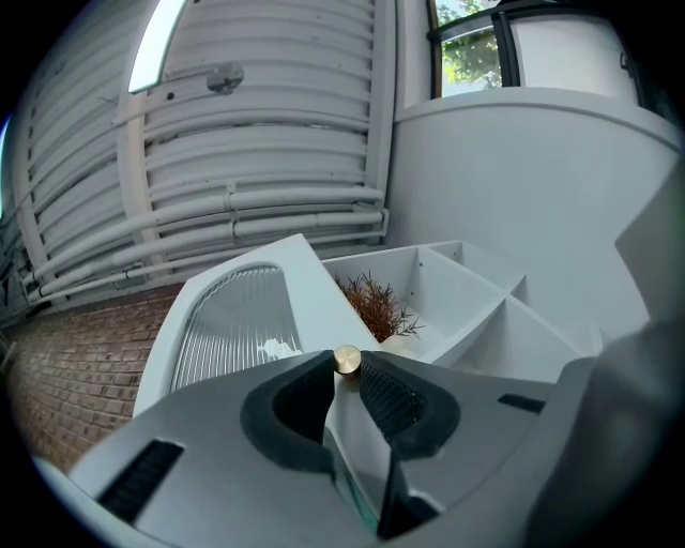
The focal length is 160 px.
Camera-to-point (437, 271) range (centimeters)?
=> 48.8
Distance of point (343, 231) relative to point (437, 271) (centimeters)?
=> 79.0
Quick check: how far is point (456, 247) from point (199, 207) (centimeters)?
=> 129.0
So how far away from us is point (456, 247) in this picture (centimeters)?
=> 64.6
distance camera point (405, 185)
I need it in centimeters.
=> 111.8
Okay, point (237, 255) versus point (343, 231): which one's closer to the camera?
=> point (237, 255)
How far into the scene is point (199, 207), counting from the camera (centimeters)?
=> 65.2
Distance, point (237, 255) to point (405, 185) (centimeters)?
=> 126.8
